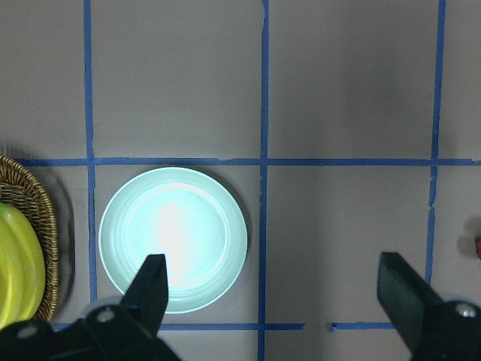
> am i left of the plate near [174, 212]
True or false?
false
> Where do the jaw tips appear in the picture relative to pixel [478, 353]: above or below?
above
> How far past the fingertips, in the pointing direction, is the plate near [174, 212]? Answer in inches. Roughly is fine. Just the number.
12
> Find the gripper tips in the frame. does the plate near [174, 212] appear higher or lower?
higher
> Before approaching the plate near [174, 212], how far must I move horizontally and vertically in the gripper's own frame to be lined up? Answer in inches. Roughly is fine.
5 to the left, then 3 down
